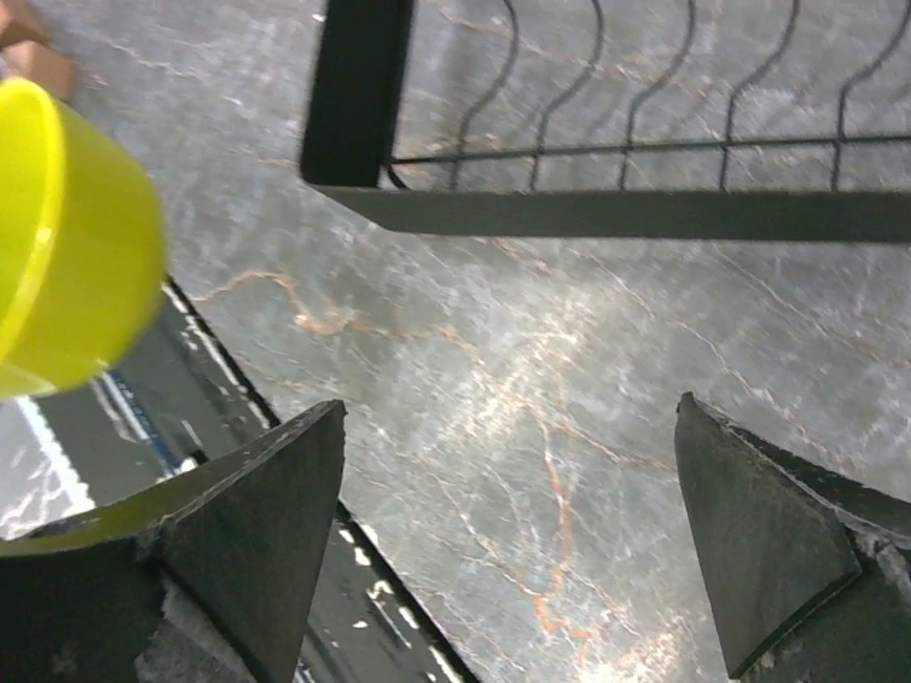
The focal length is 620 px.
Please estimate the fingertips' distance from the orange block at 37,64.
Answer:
415 millimetres.
